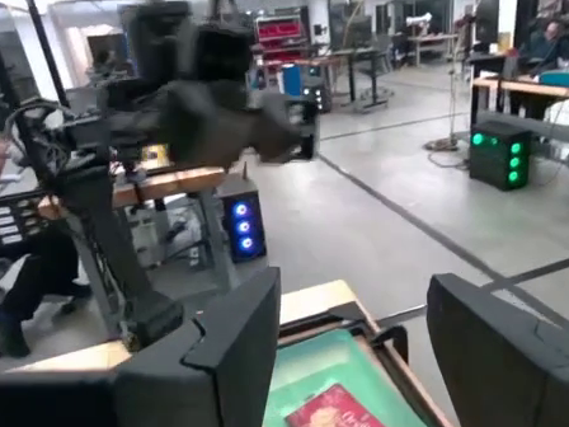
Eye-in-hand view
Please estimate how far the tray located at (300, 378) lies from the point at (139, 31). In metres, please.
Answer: 0.568 metres.
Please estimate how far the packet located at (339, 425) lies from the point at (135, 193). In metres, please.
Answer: 1.487 metres.
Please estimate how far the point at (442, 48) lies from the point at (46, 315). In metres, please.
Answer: 5.917 metres.
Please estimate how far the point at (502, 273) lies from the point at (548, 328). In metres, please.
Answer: 2.547 metres.
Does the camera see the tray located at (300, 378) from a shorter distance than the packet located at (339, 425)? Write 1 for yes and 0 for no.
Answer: 0
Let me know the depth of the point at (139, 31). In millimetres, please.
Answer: 375 millimetres.
